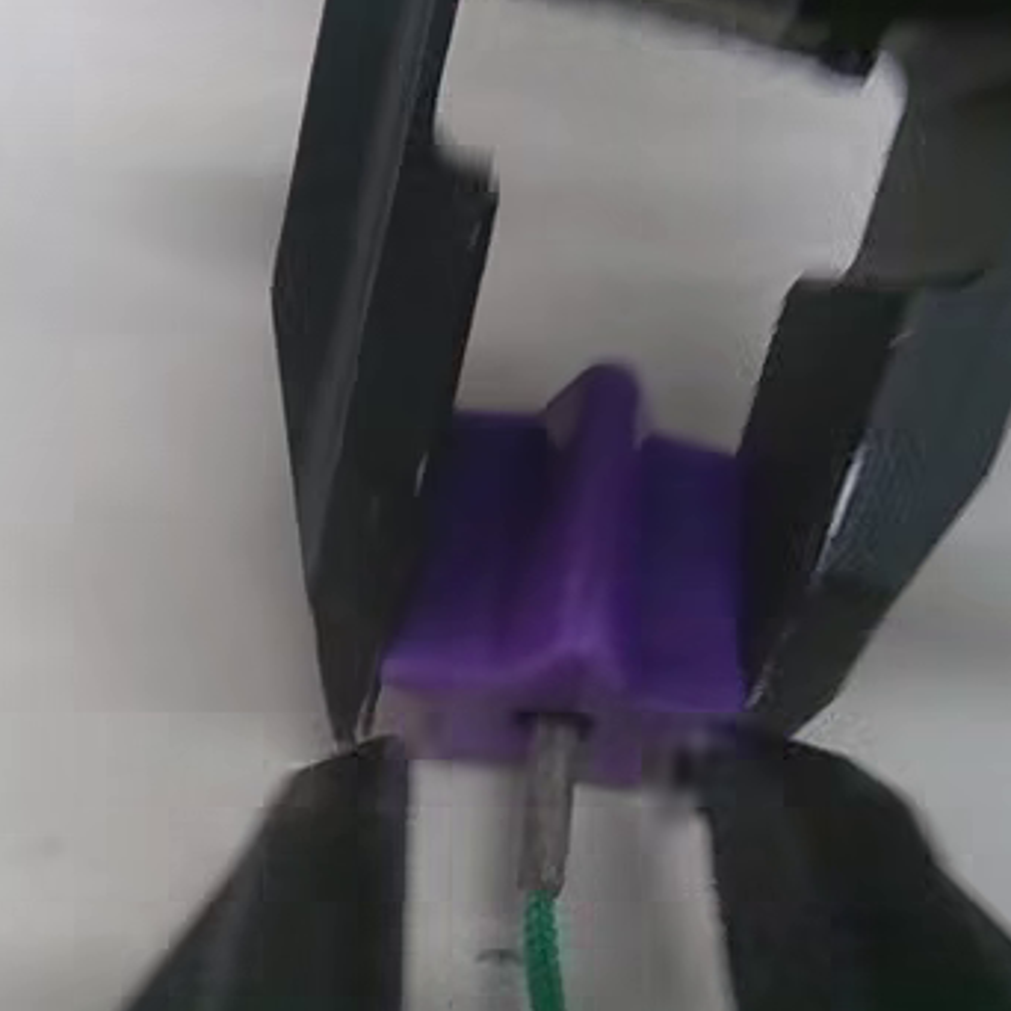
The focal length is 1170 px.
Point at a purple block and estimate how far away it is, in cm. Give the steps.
Pixel: (580, 574)
Edges: (560, 710), (612, 369)
Size in the image = √((612 − 560)² + (710 − 369)²) = 345 px
Actual size ≈ 3.1 cm
Depth = focal length × actual size ÷ size in the image = 1170 × 3.1 ÷ 345 = 10.5 cm
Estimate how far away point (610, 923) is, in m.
0.105
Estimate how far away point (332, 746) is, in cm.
11.0
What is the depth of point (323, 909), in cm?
7.1
